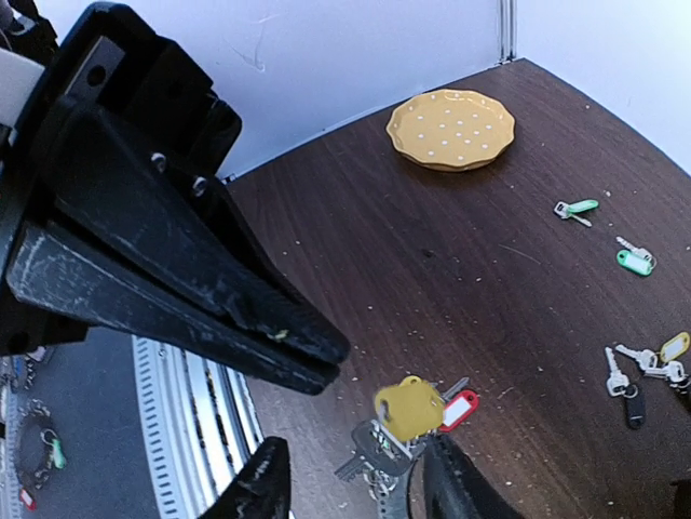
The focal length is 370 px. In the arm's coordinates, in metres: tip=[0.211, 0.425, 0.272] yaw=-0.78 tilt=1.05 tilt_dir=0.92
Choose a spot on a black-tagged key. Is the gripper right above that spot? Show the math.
Black-tagged key: at (634, 400)
Spot straight below the gripper: (414, 475)
Gap right in the image ≈ 0.230 m
Gap up in the image ≈ 0.032 m
Image right, in the arm's axes = (cos(yaw), sin(yaw)) = (cos(-0.78), sin(-0.78)) = (0.711, -0.703)
Image up, in the arm's axes = (-sin(yaw), cos(yaw)) = (0.703, 0.711)
Move = gap right × image right + gap up × image up = 0.230 × (0.711, -0.703) + 0.032 × (0.703, 0.711) = (0.186, -0.139) m
New position = tip + move = (0.211, 0.425) + (0.186, -0.139) = (0.397, 0.286) m
Distance to move = √(0.186² + (-0.139)²) = 0.232 m
Lined up (within 0.02 m)? 0.232 ≥ 0.02, so no
